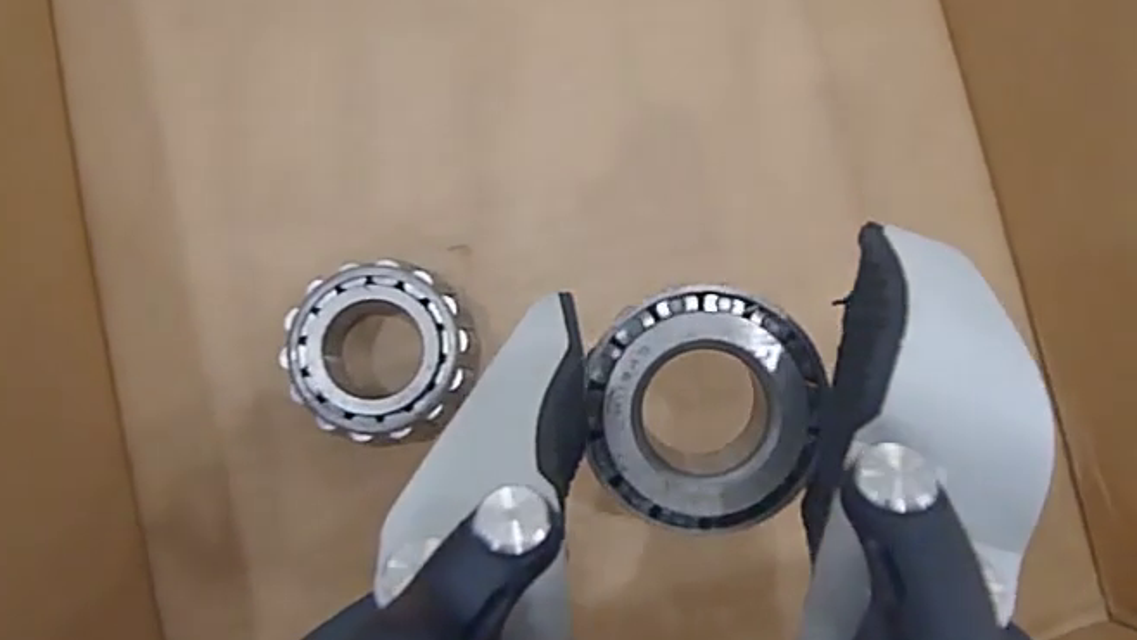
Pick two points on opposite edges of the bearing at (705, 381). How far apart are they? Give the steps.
Actual size ≈ 3.7 cm
Opposite edges: (705, 286), (705, 531)
Apparent size = 531 − 286 = 245 px
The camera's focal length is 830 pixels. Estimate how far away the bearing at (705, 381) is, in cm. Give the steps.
Distance = focal length × actual size / apparent size = 830 × 3.7 / 245 = 12.5 cm
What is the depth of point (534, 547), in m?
0.083
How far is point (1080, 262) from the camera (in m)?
0.171
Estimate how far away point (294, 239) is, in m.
0.172
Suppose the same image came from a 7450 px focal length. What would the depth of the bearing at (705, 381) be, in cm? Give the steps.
Distance = focal length × actual size / apparent size = 7450 × 3.7 / 245 = 112.5 cm
